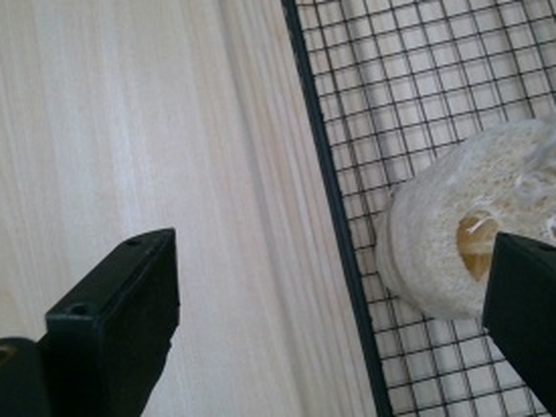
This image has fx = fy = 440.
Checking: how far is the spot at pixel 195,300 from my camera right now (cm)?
About 21.6 centimeters from the camera.
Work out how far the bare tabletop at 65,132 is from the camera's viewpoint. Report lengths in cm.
That's 23.8 centimeters.
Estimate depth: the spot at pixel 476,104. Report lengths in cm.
21.9 centimeters or so.
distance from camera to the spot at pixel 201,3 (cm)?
About 24.4 centimeters.
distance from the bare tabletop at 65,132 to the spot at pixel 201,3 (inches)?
I get 4.0 inches.
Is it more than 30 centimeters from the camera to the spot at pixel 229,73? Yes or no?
No
